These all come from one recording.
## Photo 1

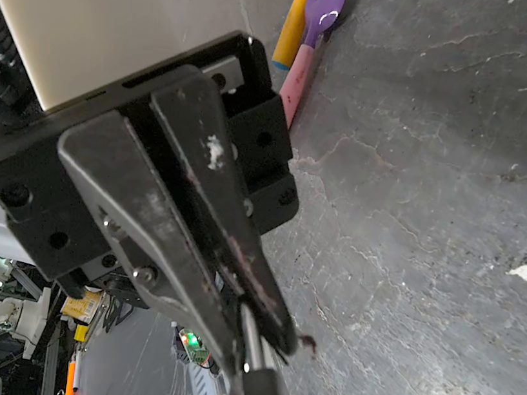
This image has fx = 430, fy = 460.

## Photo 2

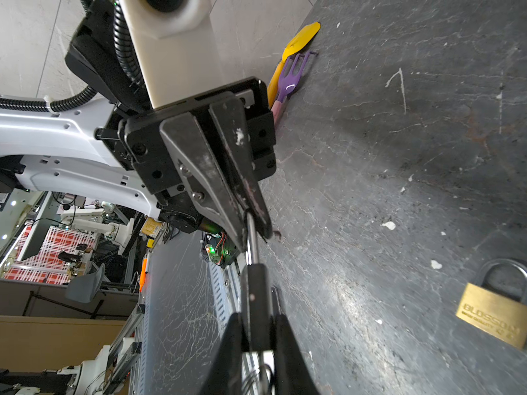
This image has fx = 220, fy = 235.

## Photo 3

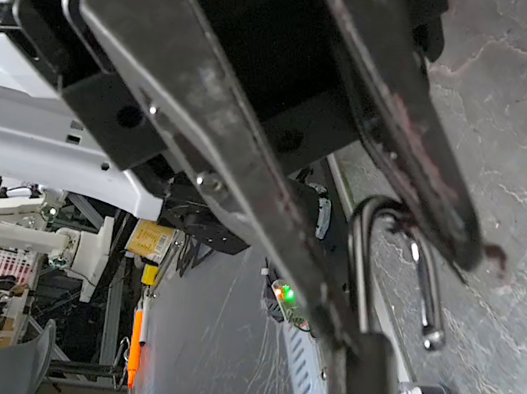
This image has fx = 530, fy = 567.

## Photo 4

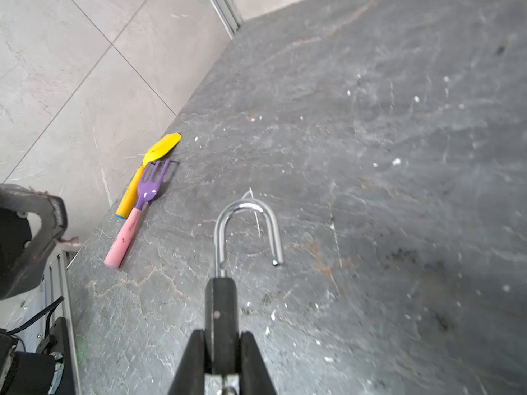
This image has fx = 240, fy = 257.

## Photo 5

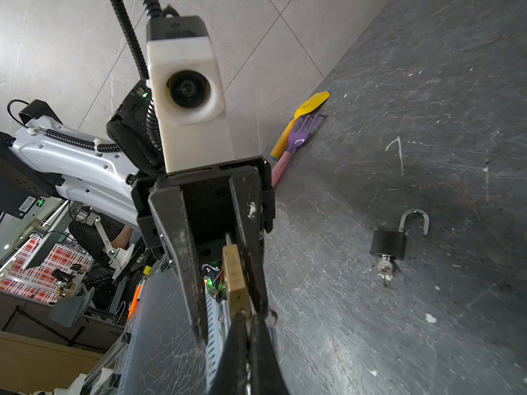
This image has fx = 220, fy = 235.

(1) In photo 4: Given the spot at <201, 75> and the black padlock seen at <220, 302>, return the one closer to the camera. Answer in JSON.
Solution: {"value": "black padlock seen at <220, 302>"}
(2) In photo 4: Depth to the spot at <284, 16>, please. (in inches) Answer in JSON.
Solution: {"value_in": 20.1}
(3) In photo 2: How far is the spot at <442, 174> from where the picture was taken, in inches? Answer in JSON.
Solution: {"value_in": 8.6}
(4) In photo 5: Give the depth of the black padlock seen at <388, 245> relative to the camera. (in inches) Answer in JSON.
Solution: {"value_in": 10.2}
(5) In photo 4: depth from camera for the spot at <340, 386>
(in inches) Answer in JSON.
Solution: {"value_in": 6.9}
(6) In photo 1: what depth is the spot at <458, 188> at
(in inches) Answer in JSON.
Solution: {"value_in": 11.1}
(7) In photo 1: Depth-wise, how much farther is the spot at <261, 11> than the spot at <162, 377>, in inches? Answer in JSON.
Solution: {"value_in": 5.9}
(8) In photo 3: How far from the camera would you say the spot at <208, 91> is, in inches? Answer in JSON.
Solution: {"value_in": 3.7}
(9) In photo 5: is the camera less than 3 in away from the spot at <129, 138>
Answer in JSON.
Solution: {"value": false}
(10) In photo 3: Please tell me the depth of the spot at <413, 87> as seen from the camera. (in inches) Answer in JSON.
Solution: {"value_in": 3.4}
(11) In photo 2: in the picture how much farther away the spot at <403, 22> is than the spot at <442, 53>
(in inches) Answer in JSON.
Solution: {"value_in": 2.1}
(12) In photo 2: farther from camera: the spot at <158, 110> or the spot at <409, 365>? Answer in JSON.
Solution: {"value": "spot at <409, 365>"}
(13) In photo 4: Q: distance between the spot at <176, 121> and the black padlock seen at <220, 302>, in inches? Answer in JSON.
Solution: {"value_in": 21.1}
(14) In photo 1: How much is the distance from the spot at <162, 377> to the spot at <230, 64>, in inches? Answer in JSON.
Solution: {"value_in": 18.7}
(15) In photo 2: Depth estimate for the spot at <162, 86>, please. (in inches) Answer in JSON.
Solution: {"value_in": 5.1}
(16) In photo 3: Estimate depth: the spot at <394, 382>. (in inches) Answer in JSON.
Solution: {"value_in": 3.3}
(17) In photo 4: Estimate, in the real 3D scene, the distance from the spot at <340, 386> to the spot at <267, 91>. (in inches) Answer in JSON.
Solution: {"value_in": 14.6}
